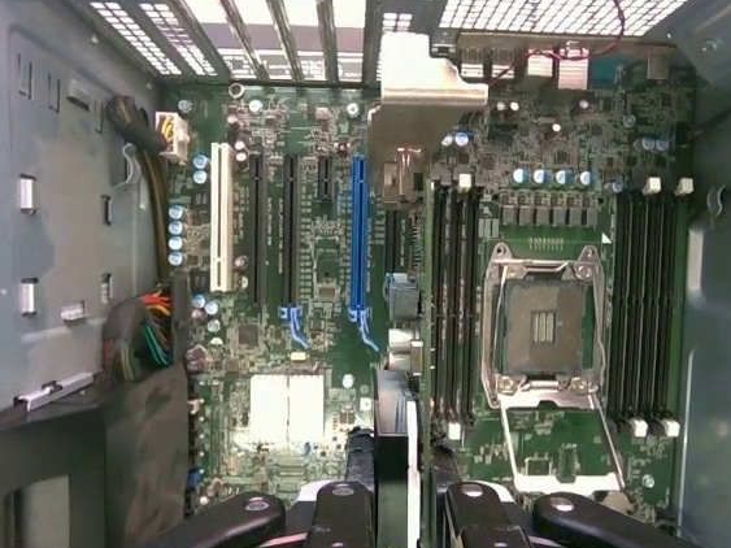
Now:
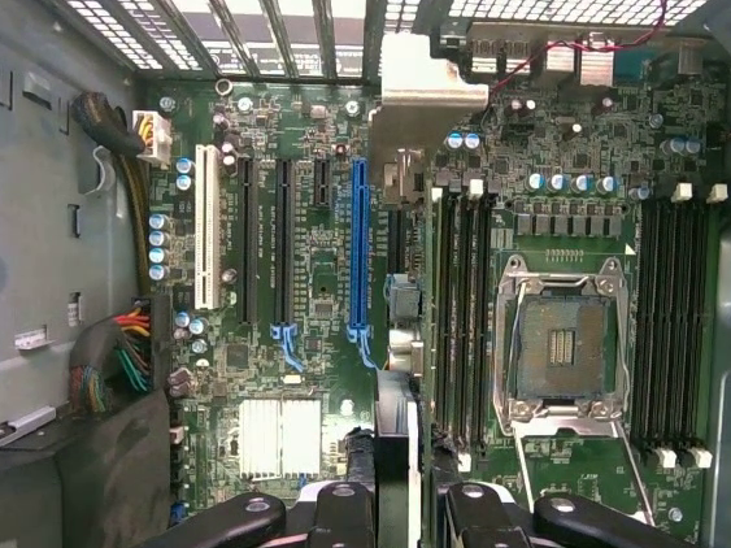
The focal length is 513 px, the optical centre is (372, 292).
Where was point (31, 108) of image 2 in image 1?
[74, 110]
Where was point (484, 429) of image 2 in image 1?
[473, 401]
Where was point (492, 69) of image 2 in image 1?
[480, 74]
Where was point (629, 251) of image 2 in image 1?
[605, 239]
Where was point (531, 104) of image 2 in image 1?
[515, 106]
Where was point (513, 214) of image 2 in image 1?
[499, 206]
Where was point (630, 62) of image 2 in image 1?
[605, 68]
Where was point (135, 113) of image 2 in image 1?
[158, 114]
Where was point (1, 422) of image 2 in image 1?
[51, 381]
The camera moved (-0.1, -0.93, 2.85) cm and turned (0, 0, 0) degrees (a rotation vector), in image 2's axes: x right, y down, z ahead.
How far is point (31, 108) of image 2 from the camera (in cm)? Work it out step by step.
Same point in image 1: (74, 110)
Lens distortion: small
Corrected for the turn = (74, 110) rotated by (0, 0, 0) degrees = (74, 110)
Shift in x = 74 − 31 = 43 px
Pixels from centre = 74 − 372 = -298 px
Depth = (focal length × move right − pixels from centre × move ahead) / shift = (513 × (-0.1) − (-298) × 2.85) / 43 = (-51.3 − (-849.3)) / 43 = 798 / 43 = 18.6 cm
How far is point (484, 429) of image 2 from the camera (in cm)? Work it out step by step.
Same point in image 1: (473, 401)
Lens distortion: small
Corrected for the turn = (473, 401) rotated by (0, 0, 0) degrees = (473, 401)
Shift in y = 401 − 429 = -28 px
Pixels from centre = 401 − 292 = 109 px
Depth = (focal length × move down − pixels from centre × move ahead) / shift = (513 × (-0.93) − 109 × 2.85) / (-28) = (-477.09 − 310.65) / (-28) = -787.74 / (-28) = 28.1 cm
